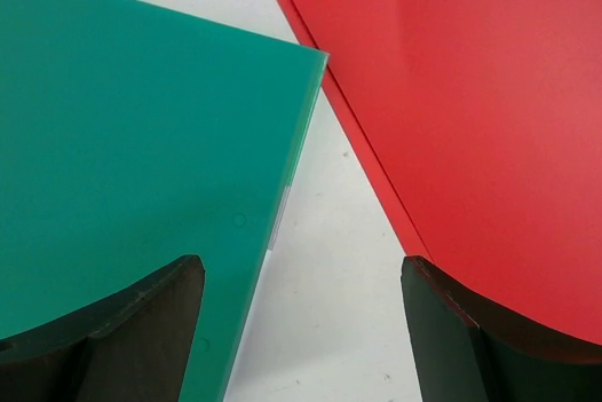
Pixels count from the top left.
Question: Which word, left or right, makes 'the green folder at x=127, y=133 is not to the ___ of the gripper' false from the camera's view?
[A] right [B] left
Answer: [B]

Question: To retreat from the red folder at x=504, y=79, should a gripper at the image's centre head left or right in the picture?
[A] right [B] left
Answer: [B]

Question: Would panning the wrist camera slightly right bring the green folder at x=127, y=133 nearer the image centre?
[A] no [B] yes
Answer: [A]

